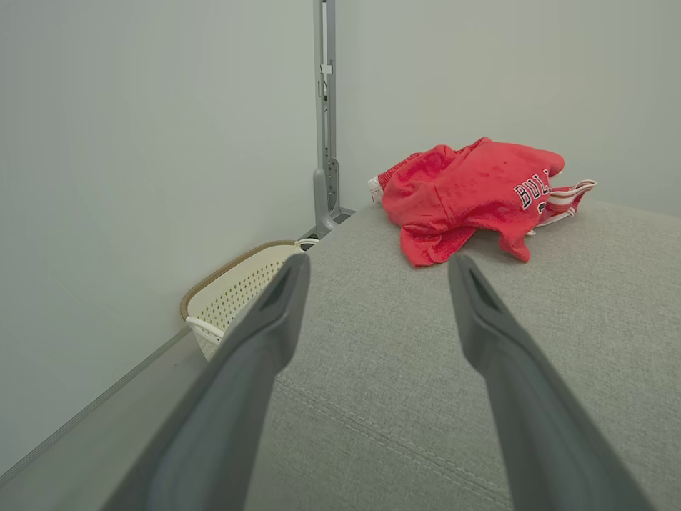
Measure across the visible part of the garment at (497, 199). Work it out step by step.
Physical size ≈ 23.4 cm
Edge pixels: (383, 205), (582, 196)
Apparent size = √((582 - 383)² + (205 - 196)²) = 199 px
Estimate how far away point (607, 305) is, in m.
0.30
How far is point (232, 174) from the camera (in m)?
0.68
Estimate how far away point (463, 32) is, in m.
0.76
